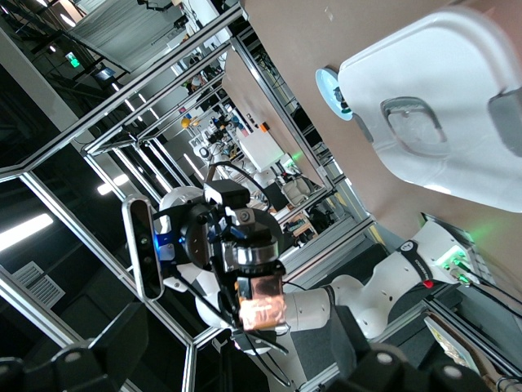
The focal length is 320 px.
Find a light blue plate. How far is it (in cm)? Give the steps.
Location: (327, 82)
Edge pixels: (322, 68), (342, 118)
Size in the image = sqrt((342 - 322)^2 + (118 - 68)^2) = 54 px
Actual size: about 17.7 cm
Distance = focal length * actual size / size in the image = 320 * 17.7 / 54 = 104.9 cm
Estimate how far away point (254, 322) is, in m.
0.23
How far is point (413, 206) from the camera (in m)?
1.03
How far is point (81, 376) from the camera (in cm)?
9.6
